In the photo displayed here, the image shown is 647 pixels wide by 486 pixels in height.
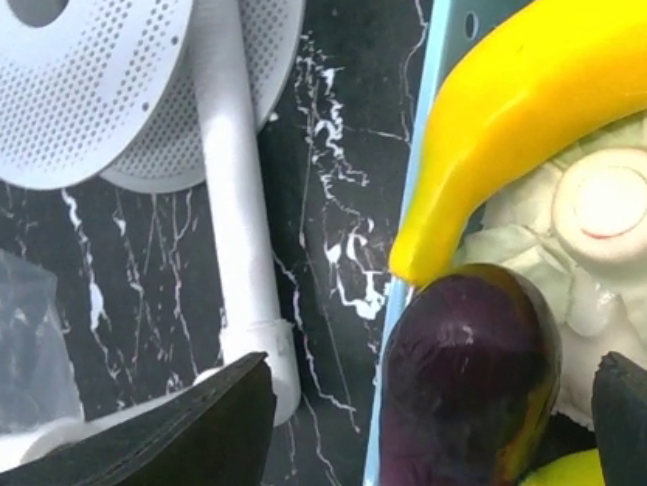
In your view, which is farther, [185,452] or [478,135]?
[478,135]

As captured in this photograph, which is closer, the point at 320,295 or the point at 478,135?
the point at 478,135

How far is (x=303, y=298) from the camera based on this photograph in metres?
0.334

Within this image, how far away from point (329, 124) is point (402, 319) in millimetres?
178

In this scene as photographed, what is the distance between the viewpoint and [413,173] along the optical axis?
20.0 centimetres

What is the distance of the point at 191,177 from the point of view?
370 millimetres

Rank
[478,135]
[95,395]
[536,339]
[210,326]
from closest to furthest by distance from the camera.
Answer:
1. [536,339]
2. [478,135]
3. [210,326]
4. [95,395]

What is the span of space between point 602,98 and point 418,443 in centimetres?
9.6

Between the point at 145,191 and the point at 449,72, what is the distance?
238mm

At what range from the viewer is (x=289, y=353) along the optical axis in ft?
1.052

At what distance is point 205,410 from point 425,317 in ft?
0.190

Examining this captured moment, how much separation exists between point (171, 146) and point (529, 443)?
0.273 metres

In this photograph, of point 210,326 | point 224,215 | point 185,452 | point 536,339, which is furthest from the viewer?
point 210,326

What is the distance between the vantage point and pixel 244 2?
34.0 centimetres

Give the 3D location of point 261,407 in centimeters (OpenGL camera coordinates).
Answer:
(-1.2, -3.4, -14.2)

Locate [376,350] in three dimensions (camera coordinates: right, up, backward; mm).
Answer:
(25, -50, -310)

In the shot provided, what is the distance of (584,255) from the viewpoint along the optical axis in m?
0.165

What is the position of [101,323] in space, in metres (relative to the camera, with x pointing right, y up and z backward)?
(-0.129, -0.049, -0.424)

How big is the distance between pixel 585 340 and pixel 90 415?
1.128 ft

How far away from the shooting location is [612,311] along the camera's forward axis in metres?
0.168

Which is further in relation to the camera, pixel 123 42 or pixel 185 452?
pixel 123 42

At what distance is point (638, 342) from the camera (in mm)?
165

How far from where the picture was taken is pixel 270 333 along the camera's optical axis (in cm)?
31.7
